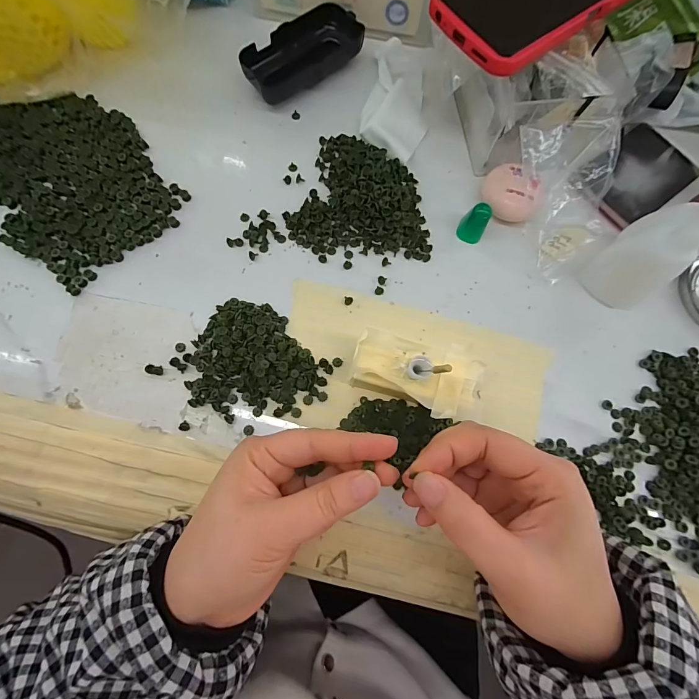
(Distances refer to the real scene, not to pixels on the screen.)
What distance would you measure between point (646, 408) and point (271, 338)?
281mm

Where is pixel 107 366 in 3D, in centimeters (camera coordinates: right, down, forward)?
(-17.8, 1.2, 25.5)

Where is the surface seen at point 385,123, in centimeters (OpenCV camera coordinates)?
(3.0, -19.5, 30.3)

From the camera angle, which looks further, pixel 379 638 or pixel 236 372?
pixel 379 638

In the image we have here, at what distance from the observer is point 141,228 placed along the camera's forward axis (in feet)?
0.903

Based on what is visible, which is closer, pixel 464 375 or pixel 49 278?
pixel 464 375

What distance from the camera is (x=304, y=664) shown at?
0.272 metres

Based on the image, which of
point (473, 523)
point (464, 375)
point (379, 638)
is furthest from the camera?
point (379, 638)

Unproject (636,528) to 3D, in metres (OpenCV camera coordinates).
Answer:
(0.195, 0.122, 0.247)

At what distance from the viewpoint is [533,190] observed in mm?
277

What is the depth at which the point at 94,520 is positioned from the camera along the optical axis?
0.743 ft

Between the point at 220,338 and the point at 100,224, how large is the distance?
138mm

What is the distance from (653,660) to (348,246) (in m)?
0.281

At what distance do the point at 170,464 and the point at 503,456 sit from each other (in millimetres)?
209

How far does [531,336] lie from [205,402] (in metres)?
0.247

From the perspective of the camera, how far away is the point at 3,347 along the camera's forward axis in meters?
0.255

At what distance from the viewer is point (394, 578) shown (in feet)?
0.763

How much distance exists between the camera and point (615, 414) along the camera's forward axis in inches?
10.42

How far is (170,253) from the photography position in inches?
10.97

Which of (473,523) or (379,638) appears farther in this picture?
(379,638)

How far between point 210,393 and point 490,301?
22.4cm

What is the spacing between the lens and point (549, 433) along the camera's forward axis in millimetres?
259

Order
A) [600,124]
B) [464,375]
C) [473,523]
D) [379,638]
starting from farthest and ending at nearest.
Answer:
1. [379,638]
2. [600,124]
3. [464,375]
4. [473,523]
